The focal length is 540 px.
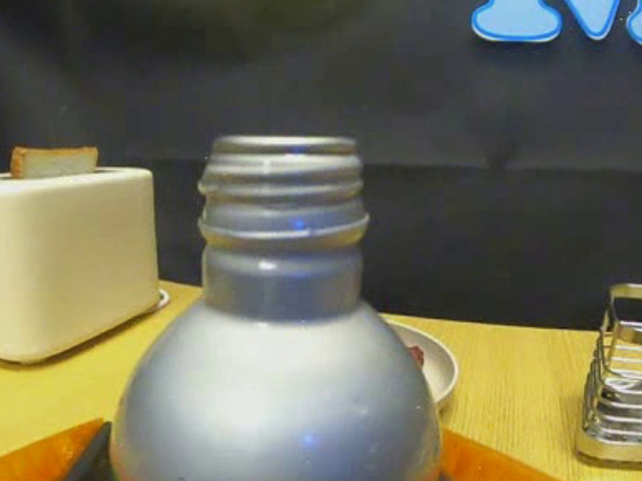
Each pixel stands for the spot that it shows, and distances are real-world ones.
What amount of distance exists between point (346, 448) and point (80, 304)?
1.245 ft

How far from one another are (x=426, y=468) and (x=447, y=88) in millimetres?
541

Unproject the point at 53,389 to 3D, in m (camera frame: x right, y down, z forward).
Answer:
(-0.185, 0.124, 0.337)

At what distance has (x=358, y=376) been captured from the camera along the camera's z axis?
0.096 m

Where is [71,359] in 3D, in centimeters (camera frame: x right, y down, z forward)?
(-19.6, 11.2, 39.2)

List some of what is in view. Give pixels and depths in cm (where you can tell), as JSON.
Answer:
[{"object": "small bowl", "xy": [435, 362]}, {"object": "silver bottle", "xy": [275, 397], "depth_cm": 9.0}, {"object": "white toaster", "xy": [42, 265], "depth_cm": 37.1}]

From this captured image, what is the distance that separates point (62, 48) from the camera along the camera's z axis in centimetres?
72.8

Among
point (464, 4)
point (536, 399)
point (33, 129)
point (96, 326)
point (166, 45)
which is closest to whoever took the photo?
point (536, 399)

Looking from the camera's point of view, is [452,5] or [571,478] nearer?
[571,478]

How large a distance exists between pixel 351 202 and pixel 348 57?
1.801 ft

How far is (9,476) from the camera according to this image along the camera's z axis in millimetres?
103

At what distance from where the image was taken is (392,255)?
0.618 m

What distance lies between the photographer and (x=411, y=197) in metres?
0.601

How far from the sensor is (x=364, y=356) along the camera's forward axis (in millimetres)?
99

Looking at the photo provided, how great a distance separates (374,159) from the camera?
0.608 metres

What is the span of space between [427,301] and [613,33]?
0.411 m

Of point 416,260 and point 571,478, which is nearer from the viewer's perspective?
point 571,478

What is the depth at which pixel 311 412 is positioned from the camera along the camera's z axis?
89 millimetres
